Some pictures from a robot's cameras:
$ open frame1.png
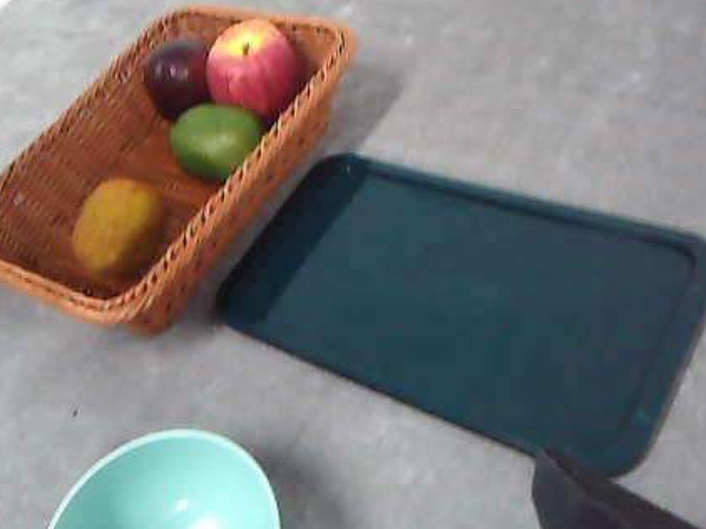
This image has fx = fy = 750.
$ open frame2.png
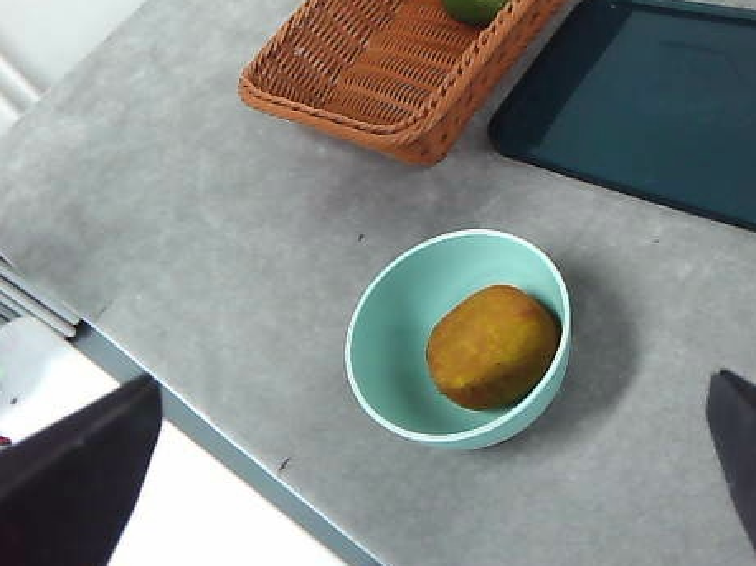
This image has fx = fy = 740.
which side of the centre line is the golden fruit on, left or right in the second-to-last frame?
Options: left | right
left
